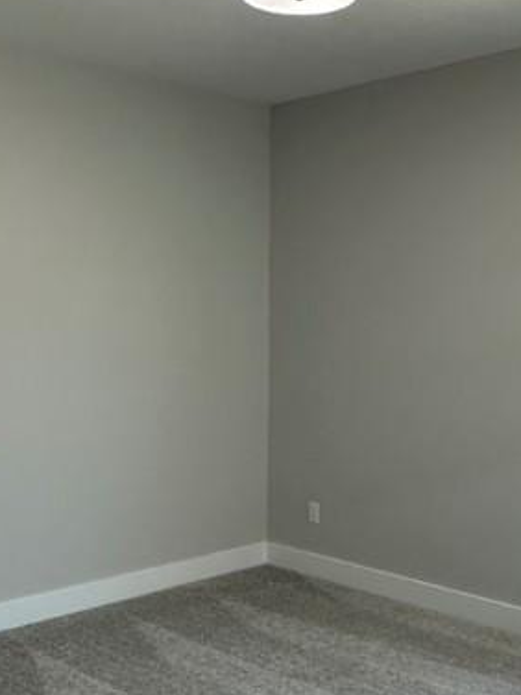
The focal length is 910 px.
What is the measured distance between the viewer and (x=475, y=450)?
423 centimetres

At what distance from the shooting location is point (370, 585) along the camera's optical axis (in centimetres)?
466

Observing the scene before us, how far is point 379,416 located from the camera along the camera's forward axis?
4.64 metres

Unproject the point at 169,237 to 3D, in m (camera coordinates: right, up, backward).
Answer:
(-0.46, 0.54, -4.69)

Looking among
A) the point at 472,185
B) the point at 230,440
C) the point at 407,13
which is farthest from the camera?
the point at 230,440

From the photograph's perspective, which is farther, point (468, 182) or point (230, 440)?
point (230, 440)

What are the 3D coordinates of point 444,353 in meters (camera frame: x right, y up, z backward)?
(0.88, -0.04, -4.36)

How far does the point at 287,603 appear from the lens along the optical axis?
4465 millimetres

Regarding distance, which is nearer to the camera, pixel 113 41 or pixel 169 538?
pixel 113 41

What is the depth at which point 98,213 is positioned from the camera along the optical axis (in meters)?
4.41

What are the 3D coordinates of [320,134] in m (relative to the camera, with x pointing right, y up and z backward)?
(0.31, 1.10, -4.90)

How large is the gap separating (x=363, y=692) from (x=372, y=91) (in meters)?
2.87

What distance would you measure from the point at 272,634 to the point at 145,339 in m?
1.58

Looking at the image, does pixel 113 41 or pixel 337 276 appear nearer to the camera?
pixel 113 41

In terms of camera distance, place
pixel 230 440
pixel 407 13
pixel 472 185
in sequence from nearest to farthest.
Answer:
pixel 407 13 < pixel 472 185 < pixel 230 440

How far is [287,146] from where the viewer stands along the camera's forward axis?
16.6 feet

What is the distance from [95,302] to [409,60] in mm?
1803

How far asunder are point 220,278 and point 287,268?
1.28ft

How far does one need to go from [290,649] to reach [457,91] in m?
2.62

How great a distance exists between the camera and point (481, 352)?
421 cm

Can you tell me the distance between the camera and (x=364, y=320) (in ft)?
15.4

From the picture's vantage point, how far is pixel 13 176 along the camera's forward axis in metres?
4.12

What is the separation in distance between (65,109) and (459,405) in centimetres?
226
